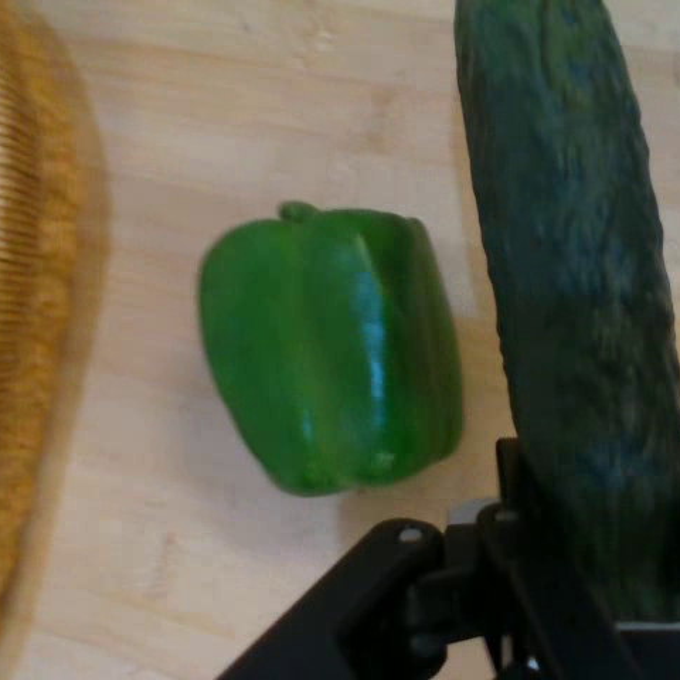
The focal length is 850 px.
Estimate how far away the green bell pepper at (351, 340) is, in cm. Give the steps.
Actual size ≈ 7.3 cm
Opposite edges: (211, 373), (453, 317)
Size in the image = √((453 − 211)² + (373 − 317)²) = 248 px
Depth = focal length × actual size / size in the image = 850 × 7.3 / 248 = 25.0 cm
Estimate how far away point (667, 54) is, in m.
0.265
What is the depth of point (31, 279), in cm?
27.7
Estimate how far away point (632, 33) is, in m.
0.269
